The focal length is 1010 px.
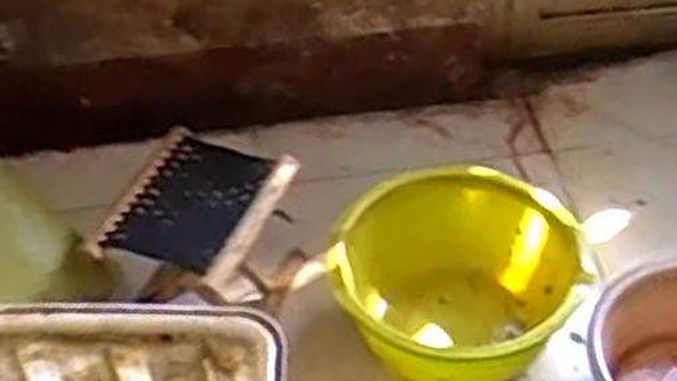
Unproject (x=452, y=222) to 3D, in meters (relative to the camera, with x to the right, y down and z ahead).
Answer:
(0.197, 0.055, 1.745)

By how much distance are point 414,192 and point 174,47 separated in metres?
0.549

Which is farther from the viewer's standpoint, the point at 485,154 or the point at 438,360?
the point at 485,154

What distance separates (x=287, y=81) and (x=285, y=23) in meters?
0.125

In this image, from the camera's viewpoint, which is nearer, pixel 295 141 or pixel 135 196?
pixel 135 196

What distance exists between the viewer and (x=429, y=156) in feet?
6.710

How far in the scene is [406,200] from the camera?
5.661 ft

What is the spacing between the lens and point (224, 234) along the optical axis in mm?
1558

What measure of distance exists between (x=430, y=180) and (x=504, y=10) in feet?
1.622

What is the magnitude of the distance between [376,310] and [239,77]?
0.573 metres

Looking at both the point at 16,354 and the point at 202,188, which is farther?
the point at 202,188

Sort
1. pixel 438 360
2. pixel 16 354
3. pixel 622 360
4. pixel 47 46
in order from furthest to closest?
pixel 47 46
pixel 622 360
pixel 438 360
pixel 16 354

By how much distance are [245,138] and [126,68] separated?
0.272 m

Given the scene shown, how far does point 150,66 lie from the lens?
199.7cm

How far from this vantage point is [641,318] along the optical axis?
164.7 centimetres

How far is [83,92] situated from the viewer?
80.40 inches

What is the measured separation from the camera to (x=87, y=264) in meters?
1.619

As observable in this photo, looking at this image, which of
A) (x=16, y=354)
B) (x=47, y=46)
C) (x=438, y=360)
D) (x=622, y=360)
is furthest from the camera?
(x=47, y=46)

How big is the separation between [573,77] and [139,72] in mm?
919

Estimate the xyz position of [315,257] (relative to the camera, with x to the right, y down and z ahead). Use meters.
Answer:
(-0.041, 0.121, 1.835)

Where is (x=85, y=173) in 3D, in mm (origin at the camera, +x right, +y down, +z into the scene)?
(-516, -35, 2079)

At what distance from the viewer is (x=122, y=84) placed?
203.1 centimetres

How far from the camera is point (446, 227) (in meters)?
1.749
